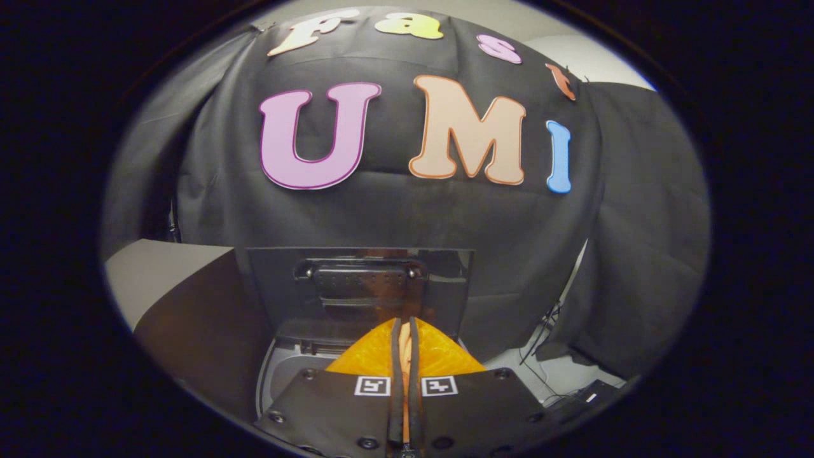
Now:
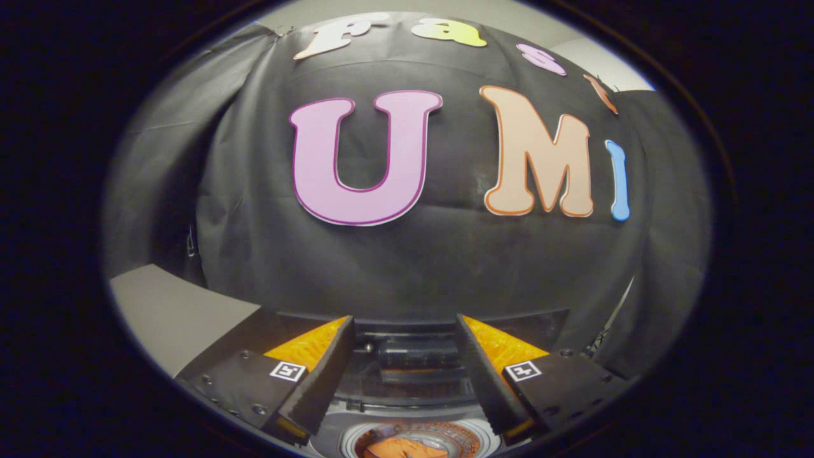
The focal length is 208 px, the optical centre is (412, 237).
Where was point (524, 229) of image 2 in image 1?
[451, 191]
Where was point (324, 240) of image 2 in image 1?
[285, 204]
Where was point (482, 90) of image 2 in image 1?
[416, 79]
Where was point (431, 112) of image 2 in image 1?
[371, 99]
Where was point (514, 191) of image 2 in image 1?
[436, 159]
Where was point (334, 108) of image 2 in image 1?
[295, 98]
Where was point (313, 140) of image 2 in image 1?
[277, 124]
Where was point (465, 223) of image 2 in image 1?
[397, 185]
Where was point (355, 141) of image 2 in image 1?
[311, 124]
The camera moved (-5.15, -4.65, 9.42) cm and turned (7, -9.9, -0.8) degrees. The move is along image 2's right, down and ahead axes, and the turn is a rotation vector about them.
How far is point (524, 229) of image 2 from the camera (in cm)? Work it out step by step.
In image 1: (451, 191)
Lens distortion: too large to triangulate
Estimated depth: about 36.7 cm
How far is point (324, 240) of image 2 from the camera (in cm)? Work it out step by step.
In image 1: (285, 204)
Lens distortion: too large to triangulate
Estimated depth: about 39.6 cm
